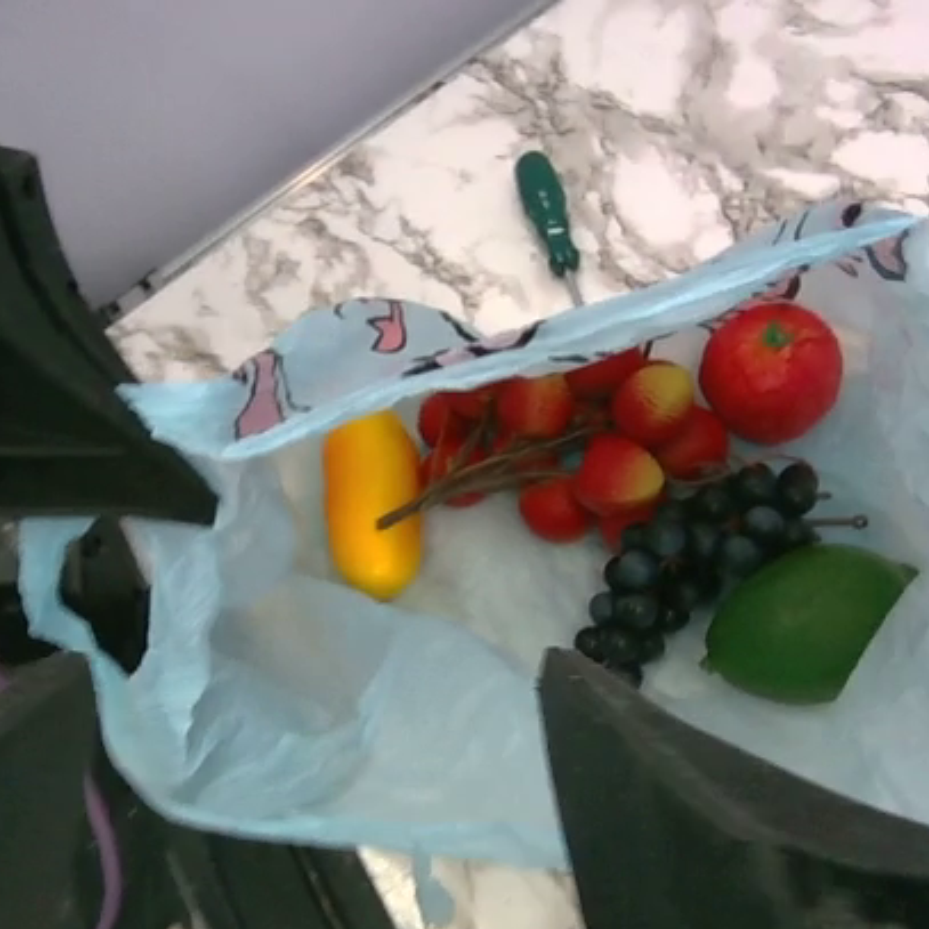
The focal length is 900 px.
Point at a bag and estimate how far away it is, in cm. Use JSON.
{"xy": [293, 708], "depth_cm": 34.1}
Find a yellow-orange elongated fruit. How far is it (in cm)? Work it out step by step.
Position in the image: (370, 455)
Edge pixels: (324, 507), (402, 504)
Size in the image = sqrt((402 - 324)^2 + (507 - 504)^2) = 78 px
Real size: about 4.3 cm
Depth = focal length * real size / size in the image = 900 * 4.3 / 78 = 49.6 cm
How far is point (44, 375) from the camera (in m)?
0.26
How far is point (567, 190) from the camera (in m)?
0.57
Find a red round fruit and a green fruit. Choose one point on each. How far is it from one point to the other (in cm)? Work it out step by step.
Red round fruit: at (695, 455), depth: about 42.7 cm
Green fruit: at (790, 633), depth: about 36.8 cm
Gap in the image plane: about 8.2 cm
Depth gap = 42.7 - 36.8 = 5.9 cm
Total distance = sqrt(gap in the image plane^2 + depth gap^2) = sqrt(8.2^2 + 5.9^2) = 10.1 cm
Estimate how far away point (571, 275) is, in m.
0.54
